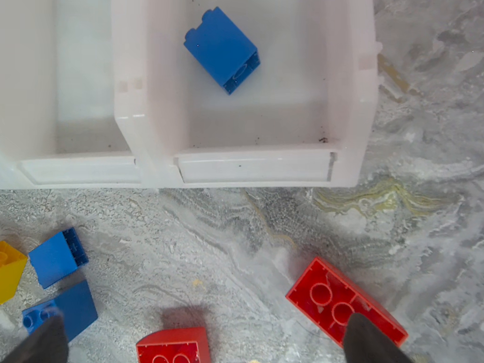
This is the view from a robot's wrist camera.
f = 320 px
How much jaw opening does the blue brick at (57, 256) require (cm)? Return JSON. Answer: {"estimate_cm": 4.2}
The blue brick at (57, 256) or the blue lego at (217, 43), which one's closer? Return JSON. Answer: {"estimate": "blue lego"}
Give me the depth of the red lego at (326, 295). Give it in cm. Return JSON. Answer: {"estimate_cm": 19.9}
